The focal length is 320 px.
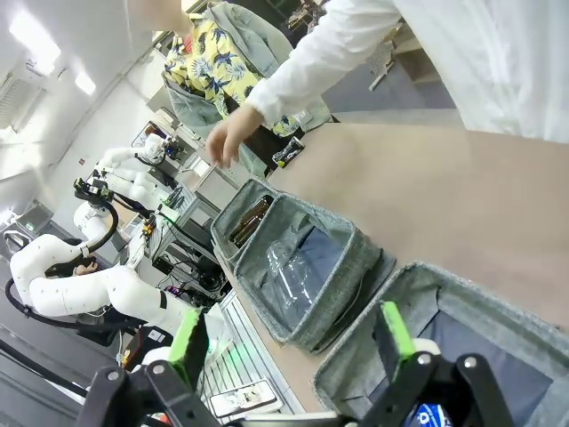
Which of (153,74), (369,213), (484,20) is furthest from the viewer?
(153,74)

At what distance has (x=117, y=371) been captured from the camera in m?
0.09

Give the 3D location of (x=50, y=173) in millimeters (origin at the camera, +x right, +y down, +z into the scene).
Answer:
(-4089, -829, 4492)

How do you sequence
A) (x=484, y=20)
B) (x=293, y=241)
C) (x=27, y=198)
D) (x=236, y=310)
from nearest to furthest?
1. (x=484, y=20)
2. (x=293, y=241)
3. (x=236, y=310)
4. (x=27, y=198)

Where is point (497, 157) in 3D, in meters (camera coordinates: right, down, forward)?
(0.372, -0.111, 0.466)

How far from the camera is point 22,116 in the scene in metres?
2.41

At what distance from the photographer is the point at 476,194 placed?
1.523ft

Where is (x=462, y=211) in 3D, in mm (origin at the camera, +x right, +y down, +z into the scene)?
(291, -15, 468)

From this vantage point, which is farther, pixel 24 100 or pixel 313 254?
pixel 24 100

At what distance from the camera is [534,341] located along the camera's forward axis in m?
0.26

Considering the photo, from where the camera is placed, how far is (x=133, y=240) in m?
2.75

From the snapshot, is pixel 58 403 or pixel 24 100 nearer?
pixel 24 100

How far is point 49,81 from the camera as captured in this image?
2.49 m

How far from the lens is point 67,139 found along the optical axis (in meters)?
4.36

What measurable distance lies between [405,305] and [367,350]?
3.25 inches

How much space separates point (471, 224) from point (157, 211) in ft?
7.56

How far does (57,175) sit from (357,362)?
5902mm

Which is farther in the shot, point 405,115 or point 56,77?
point 56,77

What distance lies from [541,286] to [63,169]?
239.77 inches

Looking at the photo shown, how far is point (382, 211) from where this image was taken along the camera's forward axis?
24.27 inches

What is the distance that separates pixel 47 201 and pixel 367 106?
528.7 centimetres

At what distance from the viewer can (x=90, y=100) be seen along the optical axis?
423.6 centimetres

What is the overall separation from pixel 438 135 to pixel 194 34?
0.97 metres
